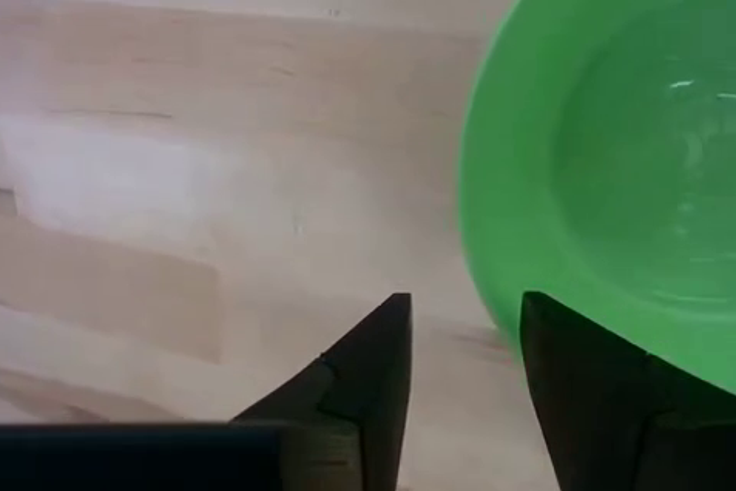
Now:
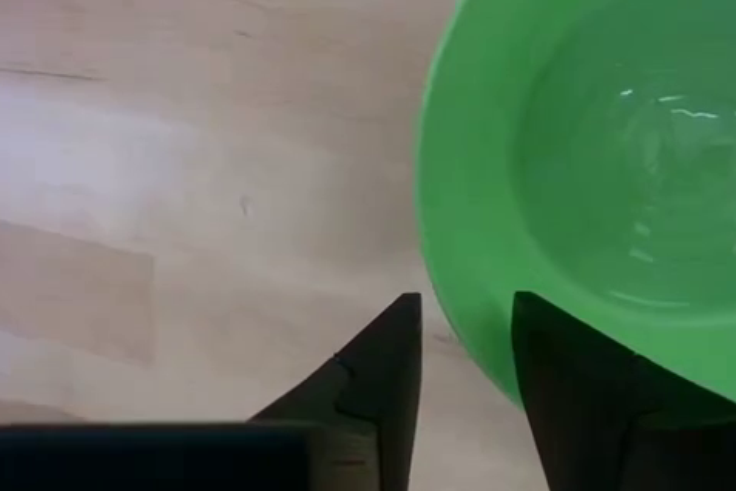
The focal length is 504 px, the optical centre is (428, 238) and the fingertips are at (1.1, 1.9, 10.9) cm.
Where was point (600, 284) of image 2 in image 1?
[636, 281]
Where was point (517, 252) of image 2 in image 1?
[555, 252]
